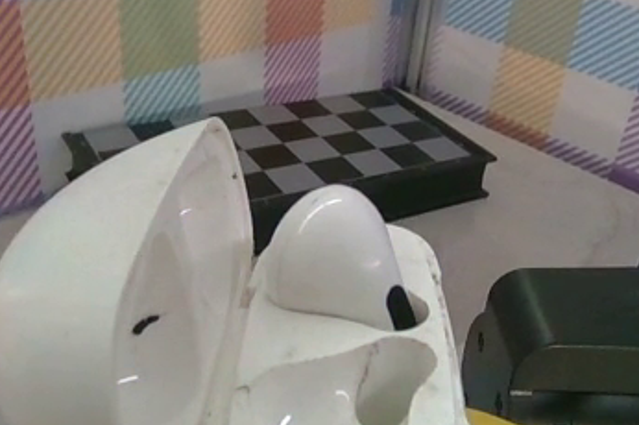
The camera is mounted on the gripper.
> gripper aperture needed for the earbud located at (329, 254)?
1.3cm
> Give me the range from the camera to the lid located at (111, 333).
4.7cm
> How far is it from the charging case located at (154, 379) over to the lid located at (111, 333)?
0.9cm
